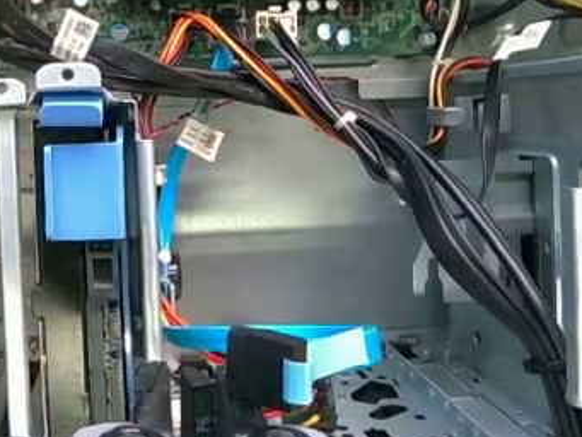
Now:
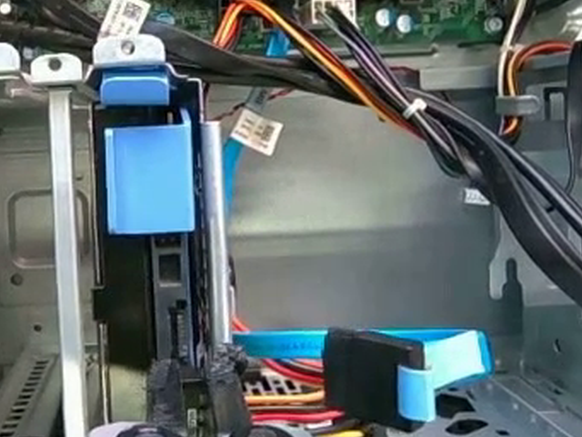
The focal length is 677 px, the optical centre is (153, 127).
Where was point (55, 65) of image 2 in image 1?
[2, 89]
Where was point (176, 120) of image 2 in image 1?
[111, 137]
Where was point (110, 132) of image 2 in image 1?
[48, 148]
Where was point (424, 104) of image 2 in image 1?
[354, 117]
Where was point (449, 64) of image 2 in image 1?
[387, 74]
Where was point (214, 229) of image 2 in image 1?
[146, 236]
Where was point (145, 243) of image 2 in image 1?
[81, 248]
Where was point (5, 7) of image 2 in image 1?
out of view
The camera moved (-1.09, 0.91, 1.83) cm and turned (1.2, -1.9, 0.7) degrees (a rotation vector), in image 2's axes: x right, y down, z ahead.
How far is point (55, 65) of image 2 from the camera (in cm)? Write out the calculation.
Same point in image 1: (2, 89)
Lens distortion: small
Corrected for the turn = (2, 89) rotated by (-1.2, 1.9, -0.7) degrees = (25, 105)
Parallax in y = 105 - 65 = 40 px
Pixels from centre = 105 - 127 = -22 px
Depth = (focal length · move down - pixels from centre · move ahead) / parallax = (677 · 0.91 - (-22) · 1.83) / 40 = (616.07 - (-40.26)) / 40 = 656.33 / 40 = 16.4 cm
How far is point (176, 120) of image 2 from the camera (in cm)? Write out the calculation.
Same point in image 1: (111, 137)
Lens distortion: small
Corrected for the turn = (111, 137) rotated by (-1.2, 1.9, -0.7) degrees = (134, 152)
Parallax in x = 134 - 176 = -42 px
Pixels from centre = 134 - 153 = -19 px
Depth = (focal length · move right - pixels from centre · move ahead) / parallax = (677 · (-1.09) - (-19) · 1.83) / (-42) = (-737.93 - (-34.77)) / (-42) = -703.16 / (-42) = 16.7 cm
